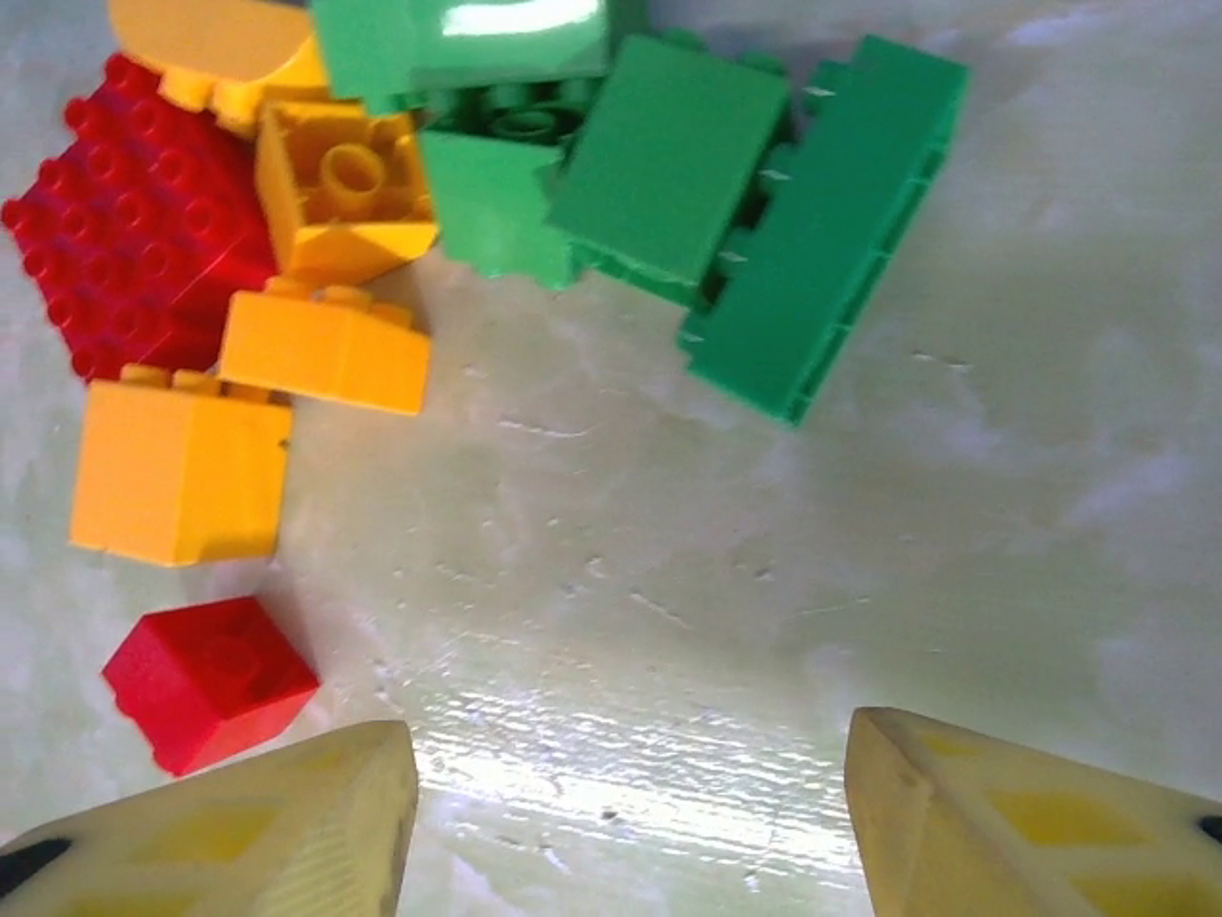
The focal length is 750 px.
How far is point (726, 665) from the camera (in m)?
0.156
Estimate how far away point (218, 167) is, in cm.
17.7
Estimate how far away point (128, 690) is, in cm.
16.4
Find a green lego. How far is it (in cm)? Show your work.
Position in the image: (804, 272)
Edges: (731, 390), (915, 49)
Span in the image = √((915 − 731)² + (390 − 49)²) = 387 px
True span ≈ 6.3 cm
Depth = focal length × true span ÷ span in the image = 750 × 6.3 ÷ 387 = 12.2 cm
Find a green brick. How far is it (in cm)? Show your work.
Position in the image: (493, 151)
Edges: (494, 275), (509, 86)
Span in the image = √((509 − 494)² + (275 − 86)²) = 190 px
True span ≈ 3.8 cm
Depth = focal length × true span ÷ span in the image = 750 × 3.8 ÷ 190 = 15.0 cm
